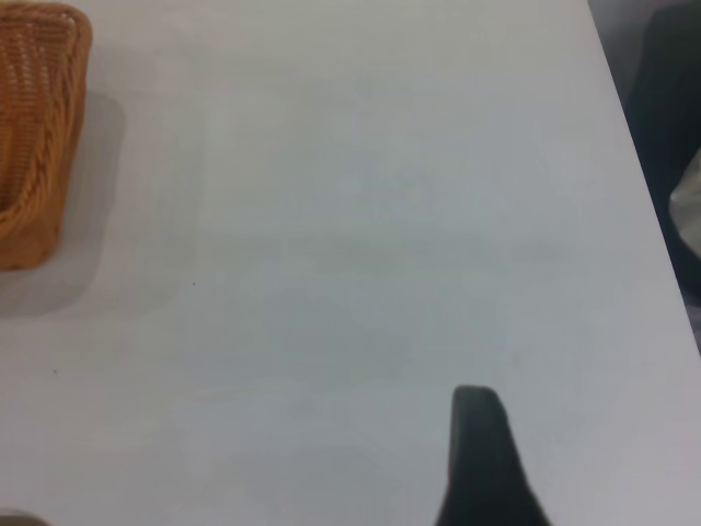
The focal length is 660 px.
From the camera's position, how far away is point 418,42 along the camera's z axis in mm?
609

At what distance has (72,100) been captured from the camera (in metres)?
0.431

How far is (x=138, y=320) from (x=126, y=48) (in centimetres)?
26.2

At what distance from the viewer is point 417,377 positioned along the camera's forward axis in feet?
1.462

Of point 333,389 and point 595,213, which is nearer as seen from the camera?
point 333,389

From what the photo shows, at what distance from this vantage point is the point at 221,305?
0.461 meters

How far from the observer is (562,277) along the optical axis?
1.620 ft

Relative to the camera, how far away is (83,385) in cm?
42.6

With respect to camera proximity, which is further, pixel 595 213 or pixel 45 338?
pixel 595 213

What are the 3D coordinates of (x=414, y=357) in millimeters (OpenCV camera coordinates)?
(47, 61, 452)

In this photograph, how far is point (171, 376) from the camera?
43.3 cm

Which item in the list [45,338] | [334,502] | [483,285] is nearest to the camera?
[334,502]

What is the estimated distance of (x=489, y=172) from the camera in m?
0.539

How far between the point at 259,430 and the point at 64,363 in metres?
0.134

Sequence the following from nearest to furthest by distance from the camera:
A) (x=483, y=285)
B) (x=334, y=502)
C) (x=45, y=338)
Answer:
(x=334, y=502)
(x=45, y=338)
(x=483, y=285)

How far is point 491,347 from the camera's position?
1.510 ft

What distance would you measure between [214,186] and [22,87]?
0.537ft

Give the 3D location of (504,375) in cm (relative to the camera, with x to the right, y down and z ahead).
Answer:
(10.8, 7.2, 45.1)

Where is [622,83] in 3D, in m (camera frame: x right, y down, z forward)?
(0.361, -0.240, 0.874)

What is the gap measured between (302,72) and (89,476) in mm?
363

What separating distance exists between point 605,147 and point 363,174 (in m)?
0.208

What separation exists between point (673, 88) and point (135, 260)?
707 mm

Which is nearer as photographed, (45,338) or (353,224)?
(45,338)
